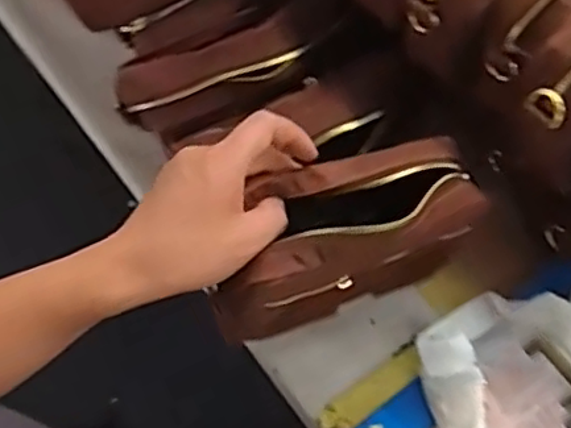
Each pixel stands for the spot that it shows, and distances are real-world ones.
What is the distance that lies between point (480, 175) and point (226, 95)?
0.200 metres

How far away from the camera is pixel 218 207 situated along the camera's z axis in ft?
1.408

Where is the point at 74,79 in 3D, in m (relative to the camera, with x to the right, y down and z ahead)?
(-0.358, -0.229, 1.329)

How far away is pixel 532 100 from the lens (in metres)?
0.442

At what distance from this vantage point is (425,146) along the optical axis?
1.654ft

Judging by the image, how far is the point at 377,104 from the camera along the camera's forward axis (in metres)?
0.558

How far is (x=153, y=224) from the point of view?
16.75 inches

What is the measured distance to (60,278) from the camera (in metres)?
0.423

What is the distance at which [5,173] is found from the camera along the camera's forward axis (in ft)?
6.616

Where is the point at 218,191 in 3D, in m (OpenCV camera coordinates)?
(-0.037, -0.012, 0.431)

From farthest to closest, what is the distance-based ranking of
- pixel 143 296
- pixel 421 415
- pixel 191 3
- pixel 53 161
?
pixel 53 161 > pixel 191 3 > pixel 421 415 > pixel 143 296

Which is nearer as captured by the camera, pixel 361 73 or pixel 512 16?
pixel 512 16

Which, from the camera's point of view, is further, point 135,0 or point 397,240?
point 135,0

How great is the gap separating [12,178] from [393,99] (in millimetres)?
1676

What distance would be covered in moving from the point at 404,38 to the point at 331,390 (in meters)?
0.272

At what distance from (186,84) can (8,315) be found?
0.216m

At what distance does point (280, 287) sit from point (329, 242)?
0.133 feet

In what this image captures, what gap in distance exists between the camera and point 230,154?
44.2 cm

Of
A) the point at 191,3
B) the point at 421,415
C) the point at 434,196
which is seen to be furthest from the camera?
the point at 191,3

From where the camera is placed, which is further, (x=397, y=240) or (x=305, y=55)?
(x=305, y=55)

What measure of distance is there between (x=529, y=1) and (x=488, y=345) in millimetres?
236

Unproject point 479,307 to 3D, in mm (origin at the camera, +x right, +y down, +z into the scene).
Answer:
(137, 66, 527)

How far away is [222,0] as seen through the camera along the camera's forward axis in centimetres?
58.9
